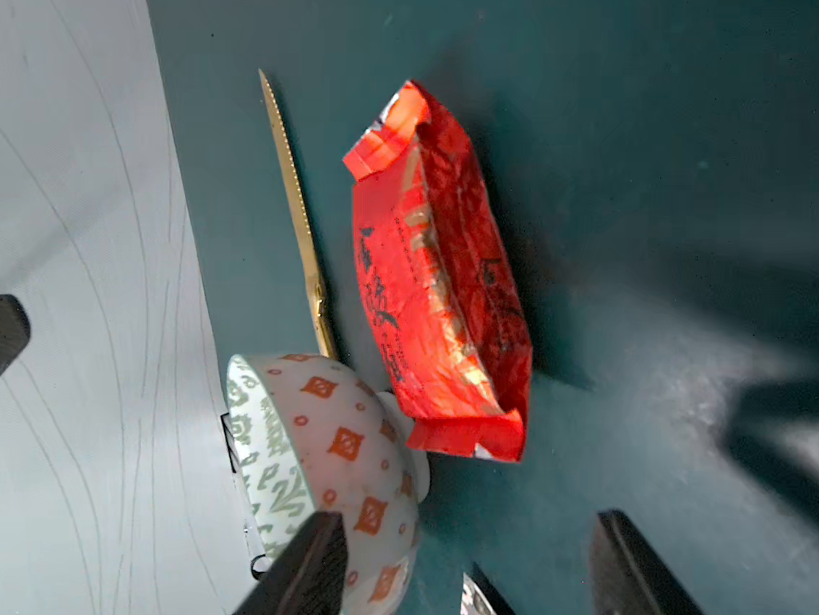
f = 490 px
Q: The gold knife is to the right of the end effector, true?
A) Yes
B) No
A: B)
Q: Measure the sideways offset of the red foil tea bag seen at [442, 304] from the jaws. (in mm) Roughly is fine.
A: left by 4 mm
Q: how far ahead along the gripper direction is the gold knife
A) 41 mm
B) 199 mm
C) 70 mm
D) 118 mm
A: B)
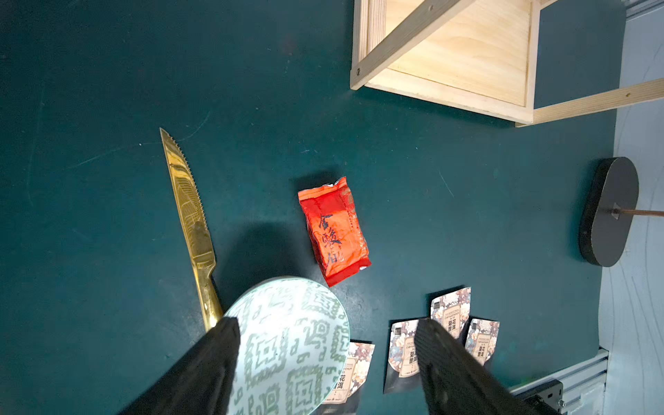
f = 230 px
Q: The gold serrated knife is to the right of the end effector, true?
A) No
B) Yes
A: A)
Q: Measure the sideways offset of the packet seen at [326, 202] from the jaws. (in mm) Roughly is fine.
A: left by 2 mm
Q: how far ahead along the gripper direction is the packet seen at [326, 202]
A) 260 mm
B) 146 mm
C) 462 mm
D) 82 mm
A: B)
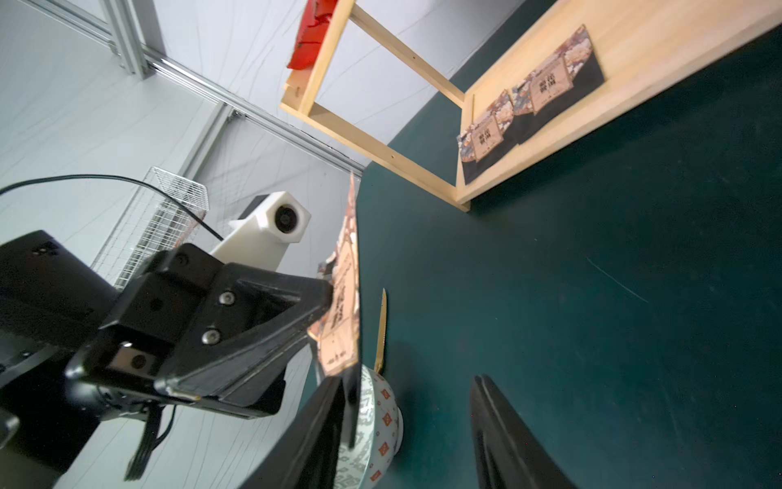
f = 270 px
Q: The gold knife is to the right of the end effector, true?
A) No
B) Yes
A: A)
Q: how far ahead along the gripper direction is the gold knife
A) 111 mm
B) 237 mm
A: B)
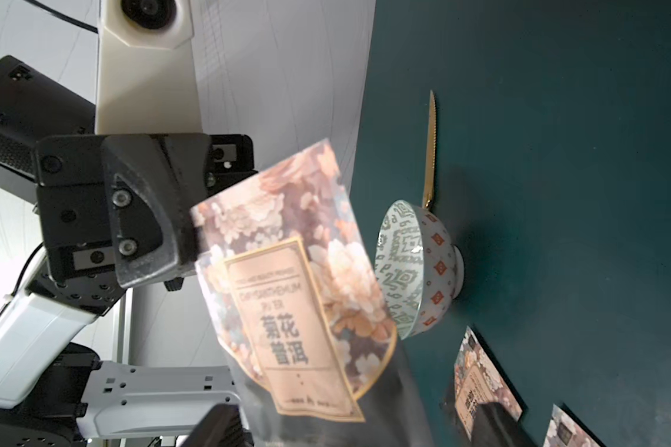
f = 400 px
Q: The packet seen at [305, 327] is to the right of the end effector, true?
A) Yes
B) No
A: B)
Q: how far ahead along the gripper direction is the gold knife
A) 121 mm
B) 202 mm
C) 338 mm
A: C)
